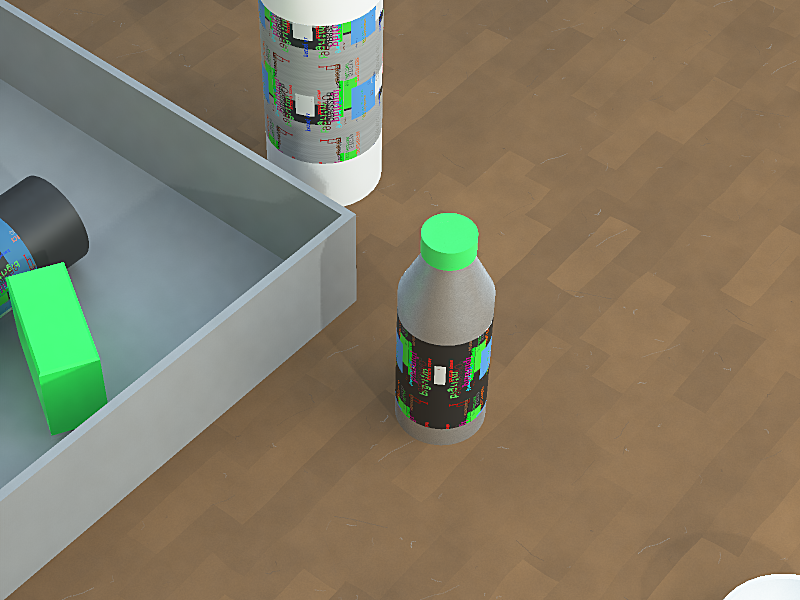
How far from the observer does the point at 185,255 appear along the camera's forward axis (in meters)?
1.063

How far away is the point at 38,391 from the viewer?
968 millimetres

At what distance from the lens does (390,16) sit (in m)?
1.236

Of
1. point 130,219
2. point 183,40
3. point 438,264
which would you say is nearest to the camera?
point 438,264

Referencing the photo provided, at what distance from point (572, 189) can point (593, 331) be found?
0.413 feet

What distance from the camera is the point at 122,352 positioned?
1.008 metres

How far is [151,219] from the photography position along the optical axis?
108.5cm

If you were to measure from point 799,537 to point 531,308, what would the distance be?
0.719ft

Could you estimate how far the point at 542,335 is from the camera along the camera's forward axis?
1026mm

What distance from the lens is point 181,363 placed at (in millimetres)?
917

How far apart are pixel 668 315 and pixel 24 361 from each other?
39.3 cm

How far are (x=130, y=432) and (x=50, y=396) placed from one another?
6.0 centimetres

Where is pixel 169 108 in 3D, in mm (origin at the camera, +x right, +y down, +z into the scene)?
(-144, -120, 1049)

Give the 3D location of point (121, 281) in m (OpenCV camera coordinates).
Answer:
(-0.174, -0.012, 1.047)

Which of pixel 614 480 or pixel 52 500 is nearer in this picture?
pixel 52 500

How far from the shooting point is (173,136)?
3.493 feet

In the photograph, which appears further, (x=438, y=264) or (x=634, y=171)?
(x=634, y=171)
